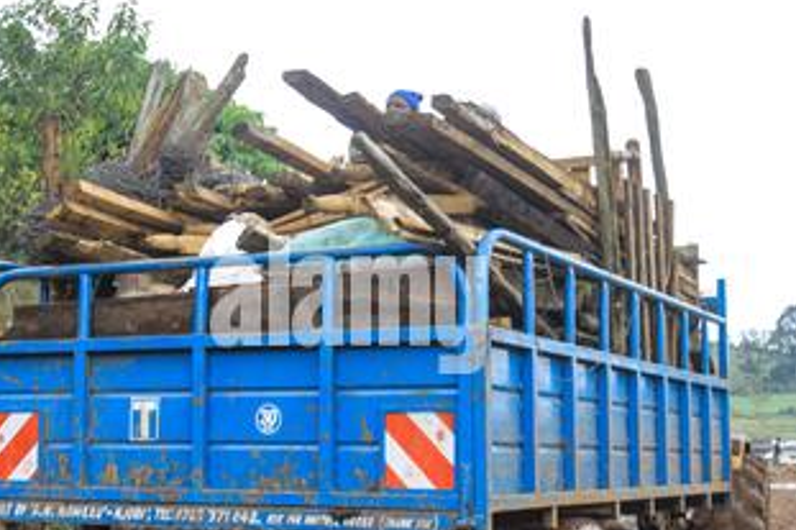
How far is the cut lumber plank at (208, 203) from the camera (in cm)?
627.0
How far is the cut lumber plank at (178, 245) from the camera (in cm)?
597.1
